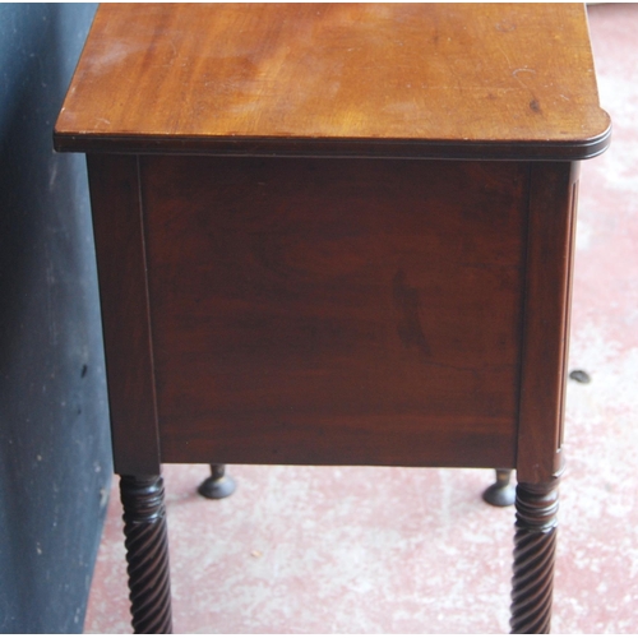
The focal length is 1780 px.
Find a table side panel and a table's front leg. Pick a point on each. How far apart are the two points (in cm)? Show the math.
Table side panel: pixel (336, 310), depth: about 181.9 cm
Table's front leg: pixel (541, 388), depth: about 183.8 cm
Difference in the image plane: about 22.7 cm
Depth difference = 183.8 - 181.9 = 1.9 cm
Total distance = sqrt(difference in the image plane^2 + depth difference^2) = sqrt(22.7^2 + 1.9^2) = 22.8 cm
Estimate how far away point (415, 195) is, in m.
1.762
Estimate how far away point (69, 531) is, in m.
2.227
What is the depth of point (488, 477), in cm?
254.3
